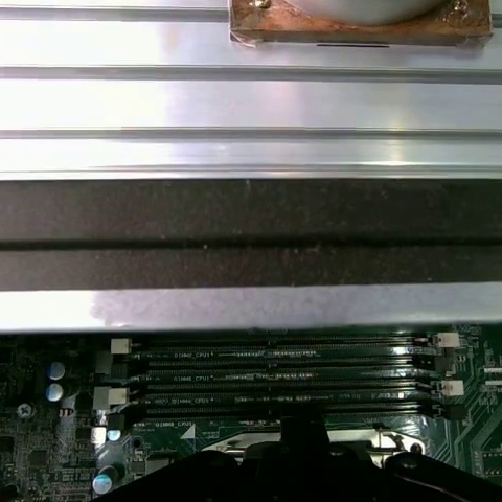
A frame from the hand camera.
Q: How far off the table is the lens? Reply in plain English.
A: The camera is 22.4 cm above the table.
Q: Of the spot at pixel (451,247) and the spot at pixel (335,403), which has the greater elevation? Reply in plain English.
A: The one that's higher is the spot at pixel (451,247).
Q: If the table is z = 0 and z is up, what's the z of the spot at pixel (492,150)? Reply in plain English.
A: Relative to the table, the height of the spot at pixel (492,150) is 0.0 cm.
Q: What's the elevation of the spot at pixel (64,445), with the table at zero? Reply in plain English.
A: Relative to the table, the height of the spot at pixel (64,445) is 2.8 cm.
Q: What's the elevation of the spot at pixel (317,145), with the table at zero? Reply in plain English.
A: Relative to the table, the height of the spot at pixel (317,145) is 0.0 cm.
